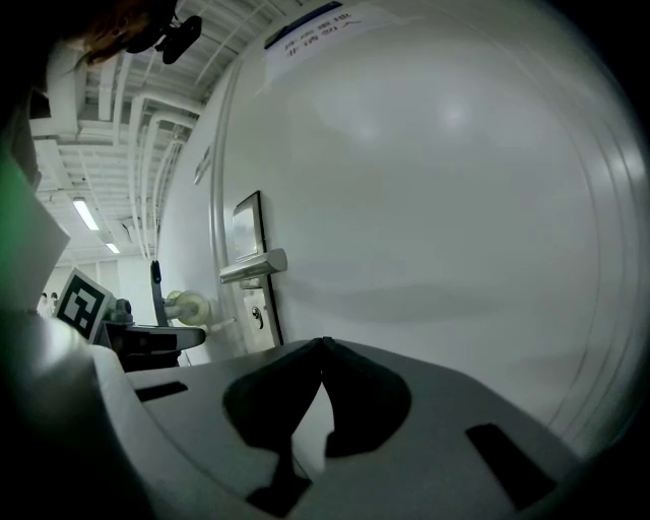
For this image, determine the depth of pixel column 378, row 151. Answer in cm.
13.2 centimeters.
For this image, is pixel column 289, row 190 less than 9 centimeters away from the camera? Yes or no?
No.
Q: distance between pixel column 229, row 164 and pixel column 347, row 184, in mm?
305 millimeters.
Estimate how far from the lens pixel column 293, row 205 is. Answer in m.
0.191 meters.
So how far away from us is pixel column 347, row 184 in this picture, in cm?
15.2 centimeters.
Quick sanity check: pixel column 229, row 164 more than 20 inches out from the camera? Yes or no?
No.
